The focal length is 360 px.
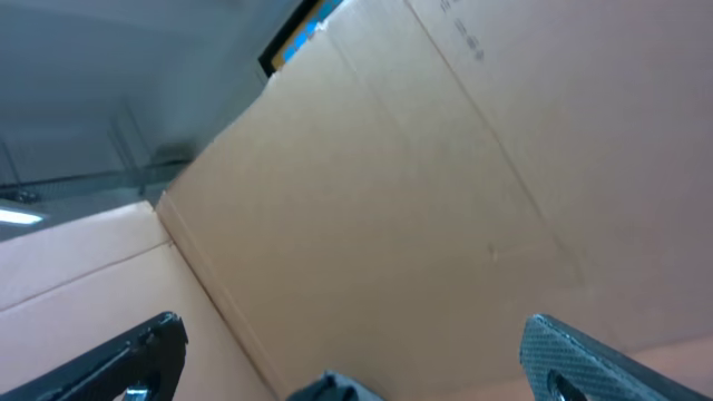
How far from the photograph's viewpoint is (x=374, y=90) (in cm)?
66.7

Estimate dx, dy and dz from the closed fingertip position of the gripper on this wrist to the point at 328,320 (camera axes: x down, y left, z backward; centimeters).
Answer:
(25.1, 5.9, -75.7)

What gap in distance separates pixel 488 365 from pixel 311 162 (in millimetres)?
529

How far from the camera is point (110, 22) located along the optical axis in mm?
1688

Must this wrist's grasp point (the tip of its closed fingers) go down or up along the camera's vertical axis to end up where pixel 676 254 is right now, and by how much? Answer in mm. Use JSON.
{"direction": "down", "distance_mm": 41}

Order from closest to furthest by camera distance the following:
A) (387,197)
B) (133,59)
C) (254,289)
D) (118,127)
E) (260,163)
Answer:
(387,197) → (260,163) → (254,289) → (133,59) → (118,127)

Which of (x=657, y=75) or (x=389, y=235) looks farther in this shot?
(x=389, y=235)

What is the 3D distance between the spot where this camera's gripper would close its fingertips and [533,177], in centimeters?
55.3

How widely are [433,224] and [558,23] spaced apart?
0.364m

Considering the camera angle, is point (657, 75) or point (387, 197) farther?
point (387, 197)

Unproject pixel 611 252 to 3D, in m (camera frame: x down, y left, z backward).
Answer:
(0.079, -0.382, -0.530)

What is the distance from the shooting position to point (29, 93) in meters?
1.818

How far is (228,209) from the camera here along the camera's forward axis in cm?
94.9

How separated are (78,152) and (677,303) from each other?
9.758ft

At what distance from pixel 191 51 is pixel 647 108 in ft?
7.260

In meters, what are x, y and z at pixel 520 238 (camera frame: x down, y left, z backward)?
(0.066, -0.275, -0.592)

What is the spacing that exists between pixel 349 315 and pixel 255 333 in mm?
345

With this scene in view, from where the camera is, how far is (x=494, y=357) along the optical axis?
658 millimetres

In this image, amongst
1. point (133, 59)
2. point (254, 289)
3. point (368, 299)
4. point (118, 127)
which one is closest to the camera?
point (368, 299)

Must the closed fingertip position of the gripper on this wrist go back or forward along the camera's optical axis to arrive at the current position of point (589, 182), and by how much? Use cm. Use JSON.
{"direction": "forward", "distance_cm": 43.2}

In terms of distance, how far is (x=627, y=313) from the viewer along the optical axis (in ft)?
1.754

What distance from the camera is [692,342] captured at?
501mm

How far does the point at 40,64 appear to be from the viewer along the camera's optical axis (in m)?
1.700

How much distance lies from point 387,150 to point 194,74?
2022mm

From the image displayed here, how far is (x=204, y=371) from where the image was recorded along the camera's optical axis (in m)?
0.968

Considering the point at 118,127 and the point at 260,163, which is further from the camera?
the point at 118,127

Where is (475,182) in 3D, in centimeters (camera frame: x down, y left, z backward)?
(-2.9, -20.6, -61.2)
